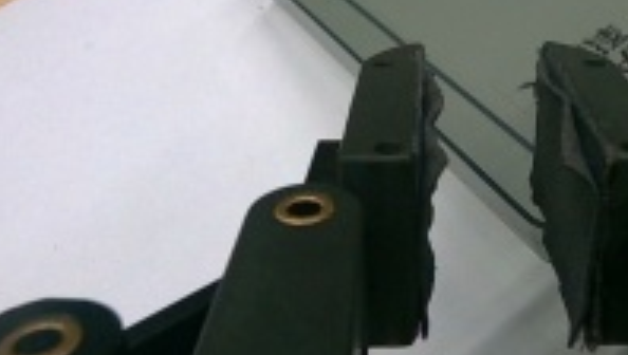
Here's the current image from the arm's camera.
Taking the point at (464,226) as the closer one, how much farther is the point at (331,17) (inches)?
2.1 in

Checking: how far is the point at (229,290) from my camera right now (inches)?
2.6 in

Need to know if the point at (455,331) is further from the camera than the point at (429,36). Return a boolean.
False

Can you tell how far the point at (448,106) is from the camera (inches)?
6.2 in

